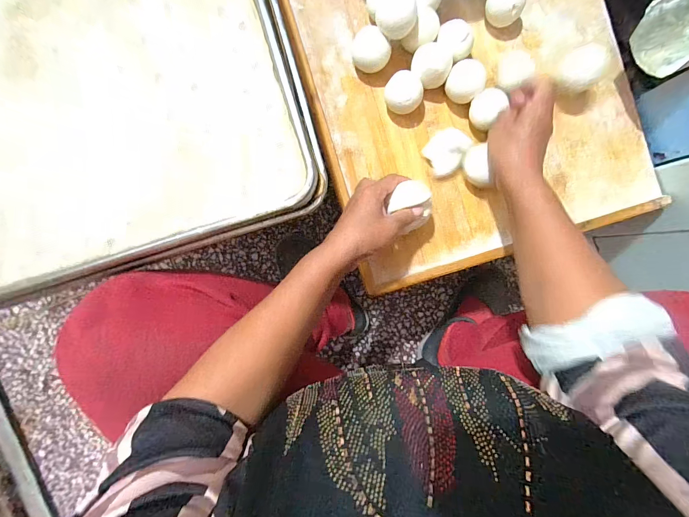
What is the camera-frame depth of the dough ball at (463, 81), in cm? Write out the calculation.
Edge pixels: (465, 59), (465, 104)
True size across the line of sight: about 5.9 cm
Apparent size = 104 - 59 = 45 px
Focal length: about 310 px
Distance from the camera = focal length * true size / apparent size = 310 * 5.9 / 45 = 40.6 cm
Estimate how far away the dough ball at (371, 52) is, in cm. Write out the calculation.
Edge pixels: (371, 24), (371, 73)
True size across the line of sight: about 6.4 cm
Apparent size = 73 - 24 = 49 px
Distance from the camera = focal length * true size / apparent size = 310 * 6.4 / 49 = 40.5 cm
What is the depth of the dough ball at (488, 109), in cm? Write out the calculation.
Edge pixels: (502, 90), (471, 126)
True size across the line of sight: about 6.1 cm
Apparent size = sqrt((502 - 471)^2 + (126 - 90)^2) = 48 px
Distance from the camera = focal length * true size / apparent size = 310 * 6.1 / 48 = 39.4 cm
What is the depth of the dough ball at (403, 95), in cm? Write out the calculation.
Edge pixels: (403, 70), (403, 115)
True size across the line of sight: about 5.9 cm
Apparent size = 115 - 70 = 45 px
Distance from the camera = focal length * true size / apparent size = 310 * 5.9 / 45 = 40.6 cm
